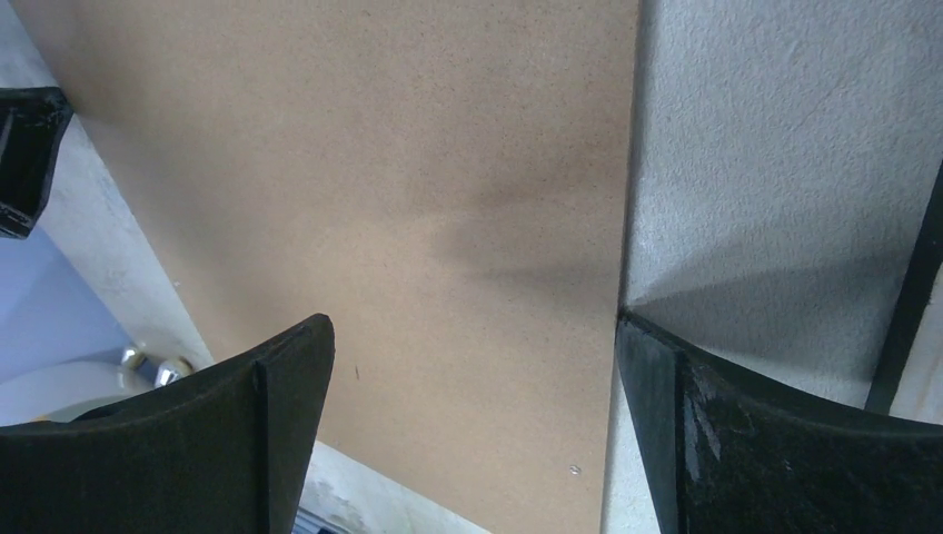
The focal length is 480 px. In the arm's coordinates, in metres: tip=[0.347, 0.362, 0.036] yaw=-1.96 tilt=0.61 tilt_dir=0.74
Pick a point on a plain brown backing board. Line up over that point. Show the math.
Plain brown backing board: pixel (365, 150)
Where the gripper would land: (509, 287)
Gap right in the picture: about -0.055 m
Gap up in the picture: about 0.038 m
Picture right, in the arm's axes = (cos(yaw), sin(yaw)) = (cos(-1.96), sin(-1.96)) = (-0.379, -0.925)
Picture up, in the arm's axes = (-sin(yaw), cos(yaw)) = (0.925, -0.379)
Move = gap right * picture right + gap up * picture up = -0.055 * (-0.379, -0.925) + 0.038 * (0.925, -0.379) = (0.056, 0.036) m
Target = tip + move = (0.347, 0.362) + (0.056, 0.036) = (0.403, 0.398) m
Length of the move = sqrt(0.056^2 + 0.036^2) = 0.067 m
Lined up before the move (within 0.02 m)? 0.067 >= 0.02, so no
